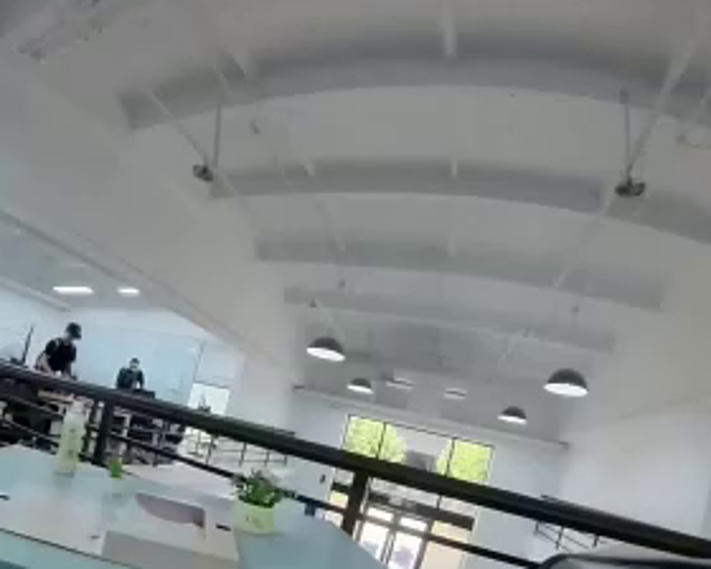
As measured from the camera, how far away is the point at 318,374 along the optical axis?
5890 millimetres

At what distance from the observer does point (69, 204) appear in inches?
100.62

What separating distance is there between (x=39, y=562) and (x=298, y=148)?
3.68 m

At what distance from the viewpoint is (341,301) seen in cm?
555.5

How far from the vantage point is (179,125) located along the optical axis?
252.7 centimetres

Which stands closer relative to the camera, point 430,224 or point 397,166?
point 397,166

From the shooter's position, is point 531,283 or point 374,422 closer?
point 531,283

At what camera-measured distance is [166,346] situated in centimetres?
477.0

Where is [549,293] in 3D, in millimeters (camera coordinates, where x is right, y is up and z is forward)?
(2330, -13, 4789)

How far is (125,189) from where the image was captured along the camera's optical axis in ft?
10.32

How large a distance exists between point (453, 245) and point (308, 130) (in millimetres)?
2001

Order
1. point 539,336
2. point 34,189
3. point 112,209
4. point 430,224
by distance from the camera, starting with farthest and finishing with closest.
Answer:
point 539,336
point 430,224
point 112,209
point 34,189

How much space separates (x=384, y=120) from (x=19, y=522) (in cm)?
339.7

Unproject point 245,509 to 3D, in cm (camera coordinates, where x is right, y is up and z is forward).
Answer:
(-24.1, -52.3, 77.1)

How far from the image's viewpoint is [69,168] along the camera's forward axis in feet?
8.39

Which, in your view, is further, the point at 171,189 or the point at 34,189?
the point at 171,189

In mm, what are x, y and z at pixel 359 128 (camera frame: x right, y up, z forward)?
(67, 1285, 3341)

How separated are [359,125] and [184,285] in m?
2.33

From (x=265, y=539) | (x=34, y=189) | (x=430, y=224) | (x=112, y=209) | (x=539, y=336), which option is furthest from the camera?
(x=539, y=336)

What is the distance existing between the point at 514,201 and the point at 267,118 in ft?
7.12

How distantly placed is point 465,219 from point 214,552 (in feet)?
13.49

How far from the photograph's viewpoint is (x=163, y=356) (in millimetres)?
4693

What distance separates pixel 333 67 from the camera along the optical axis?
2.73 meters
